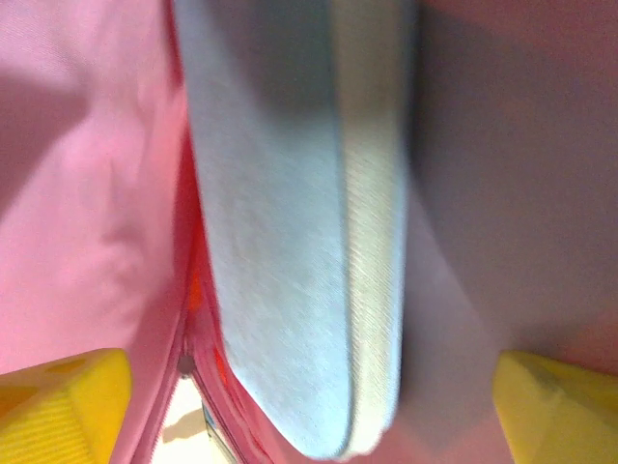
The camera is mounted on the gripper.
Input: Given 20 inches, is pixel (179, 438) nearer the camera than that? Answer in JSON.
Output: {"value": false}
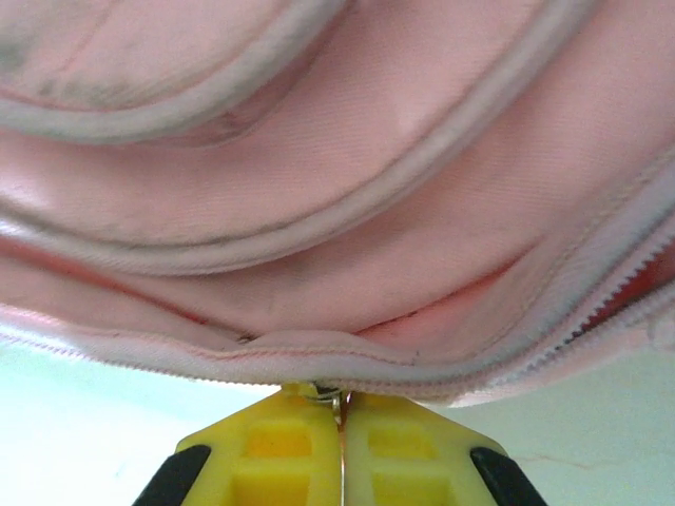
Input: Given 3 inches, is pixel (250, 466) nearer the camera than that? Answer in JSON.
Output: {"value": true}
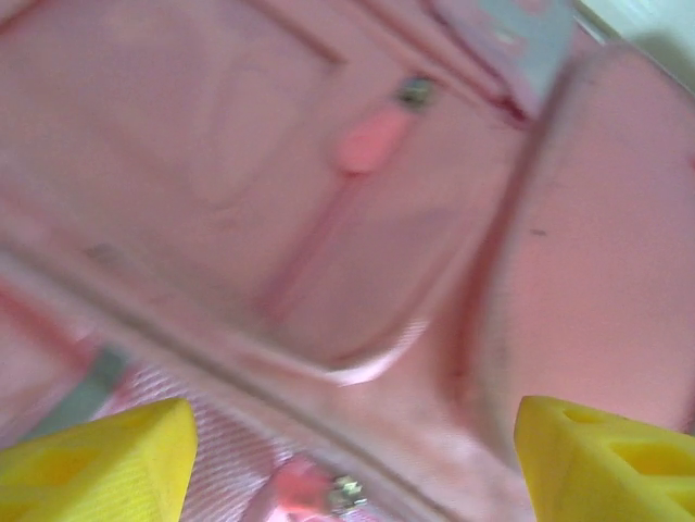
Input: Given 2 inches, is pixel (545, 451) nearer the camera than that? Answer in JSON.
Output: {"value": false}
